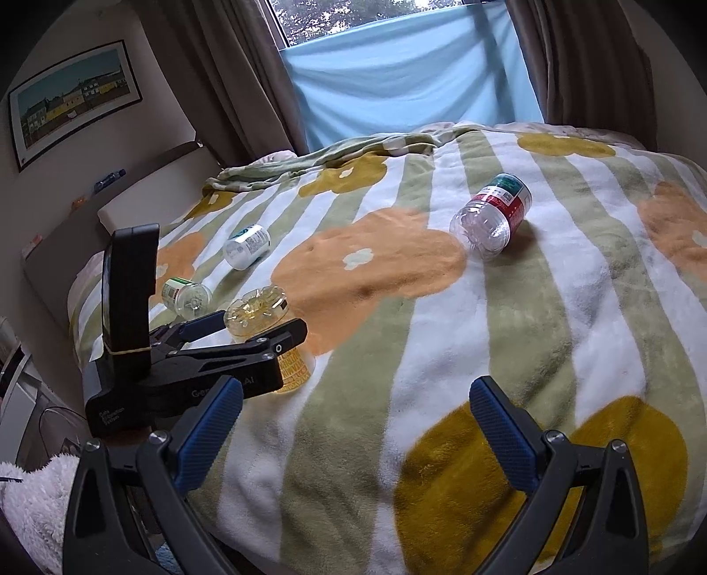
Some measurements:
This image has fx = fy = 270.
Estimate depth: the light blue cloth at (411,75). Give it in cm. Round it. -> 84
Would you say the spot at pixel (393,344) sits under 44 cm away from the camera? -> yes
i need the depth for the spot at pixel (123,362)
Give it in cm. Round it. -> 10
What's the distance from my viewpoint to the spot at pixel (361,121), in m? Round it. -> 1.06
